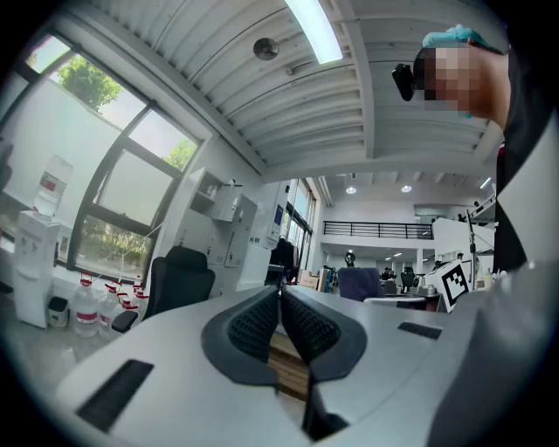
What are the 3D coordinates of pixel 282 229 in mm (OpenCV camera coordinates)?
(42, 216, 4118)

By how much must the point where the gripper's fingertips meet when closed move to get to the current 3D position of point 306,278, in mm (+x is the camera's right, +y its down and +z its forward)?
(1036, 2328, 5137)

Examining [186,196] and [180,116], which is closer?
[186,196]

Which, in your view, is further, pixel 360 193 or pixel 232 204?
pixel 360 193

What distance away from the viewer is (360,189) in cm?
646.3

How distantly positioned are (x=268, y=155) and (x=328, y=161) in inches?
45.22

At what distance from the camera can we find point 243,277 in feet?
5.641

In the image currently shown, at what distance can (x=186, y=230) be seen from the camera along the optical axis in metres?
1.076

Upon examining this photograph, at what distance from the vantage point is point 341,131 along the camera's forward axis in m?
1.649

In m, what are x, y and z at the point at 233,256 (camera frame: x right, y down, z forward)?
(-0.595, 0.426, 1.576)

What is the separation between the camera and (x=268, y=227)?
9.962 ft

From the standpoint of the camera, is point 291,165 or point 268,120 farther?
point 291,165

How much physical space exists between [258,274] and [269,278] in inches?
30.54

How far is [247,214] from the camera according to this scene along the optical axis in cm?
178.7

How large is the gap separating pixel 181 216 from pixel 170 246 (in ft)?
0.971

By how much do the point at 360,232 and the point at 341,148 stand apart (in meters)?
5.488

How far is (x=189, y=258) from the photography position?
3.263 feet

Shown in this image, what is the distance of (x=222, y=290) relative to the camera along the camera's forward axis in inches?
55.06

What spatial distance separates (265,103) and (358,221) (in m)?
6.535

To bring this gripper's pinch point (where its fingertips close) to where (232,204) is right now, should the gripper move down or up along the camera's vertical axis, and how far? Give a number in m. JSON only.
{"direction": "up", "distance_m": 0.237}

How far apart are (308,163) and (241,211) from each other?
1.454 m

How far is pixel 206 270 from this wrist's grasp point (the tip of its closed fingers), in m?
1.225

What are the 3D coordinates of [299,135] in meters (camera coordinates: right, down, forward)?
(0.285, -1.380, 1.878)

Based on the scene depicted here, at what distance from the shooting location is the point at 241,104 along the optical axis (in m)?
1.461

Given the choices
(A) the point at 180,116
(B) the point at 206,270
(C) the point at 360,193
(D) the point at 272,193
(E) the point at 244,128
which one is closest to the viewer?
(B) the point at 206,270

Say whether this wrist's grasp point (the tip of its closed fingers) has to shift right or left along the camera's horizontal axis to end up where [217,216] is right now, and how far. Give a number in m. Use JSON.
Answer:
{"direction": "left", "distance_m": 0.676}

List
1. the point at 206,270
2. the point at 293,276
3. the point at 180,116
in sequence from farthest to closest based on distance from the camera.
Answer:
the point at 293,276 > the point at 180,116 > the point at 206,270
